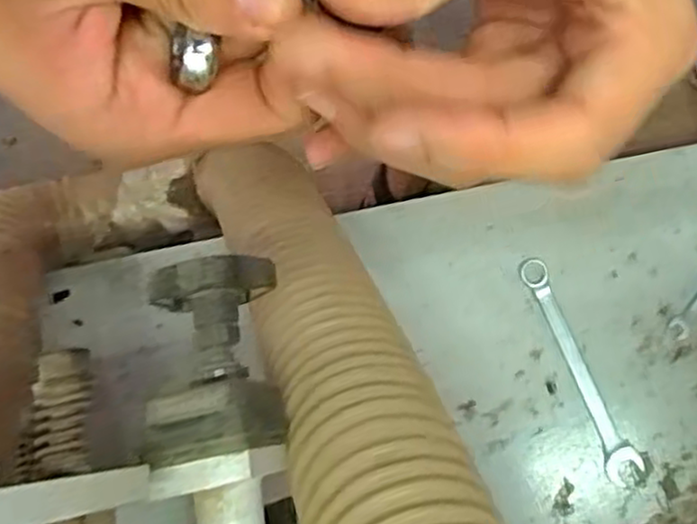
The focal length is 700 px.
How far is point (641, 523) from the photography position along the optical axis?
58.3cm

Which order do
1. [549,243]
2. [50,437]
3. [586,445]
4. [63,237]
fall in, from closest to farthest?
1. [50,437]
2. [586,445]
3. [549,243]
4. [63,237]

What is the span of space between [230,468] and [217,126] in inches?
7.57

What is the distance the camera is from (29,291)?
68.0cm

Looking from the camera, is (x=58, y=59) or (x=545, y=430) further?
(x=545, y=430)

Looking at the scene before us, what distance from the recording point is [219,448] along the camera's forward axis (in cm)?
34.2

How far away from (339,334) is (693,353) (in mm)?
338

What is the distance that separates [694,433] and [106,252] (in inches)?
22.22

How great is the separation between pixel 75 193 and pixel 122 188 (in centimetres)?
4.1

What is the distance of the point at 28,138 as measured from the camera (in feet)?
4.891

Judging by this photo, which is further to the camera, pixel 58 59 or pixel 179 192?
pixel 179 192

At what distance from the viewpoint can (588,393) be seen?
2.007 ft

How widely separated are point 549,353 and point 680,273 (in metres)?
0.139

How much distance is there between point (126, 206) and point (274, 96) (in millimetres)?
607

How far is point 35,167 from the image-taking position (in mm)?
1491

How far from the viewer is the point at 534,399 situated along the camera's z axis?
62.5 centimetres

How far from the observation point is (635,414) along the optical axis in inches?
23.41

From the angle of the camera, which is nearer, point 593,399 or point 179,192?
point 593,399

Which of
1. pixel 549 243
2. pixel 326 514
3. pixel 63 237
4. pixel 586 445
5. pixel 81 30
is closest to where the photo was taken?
pixel 81 30

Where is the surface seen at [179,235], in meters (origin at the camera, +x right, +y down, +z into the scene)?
(-0.171, -0.033, 0.807)

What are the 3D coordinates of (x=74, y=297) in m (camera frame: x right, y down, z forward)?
(-0.252, 0.026, 0.762)

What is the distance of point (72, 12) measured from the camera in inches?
7.03

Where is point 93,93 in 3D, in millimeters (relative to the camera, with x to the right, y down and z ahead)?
(-61, -43, 186)
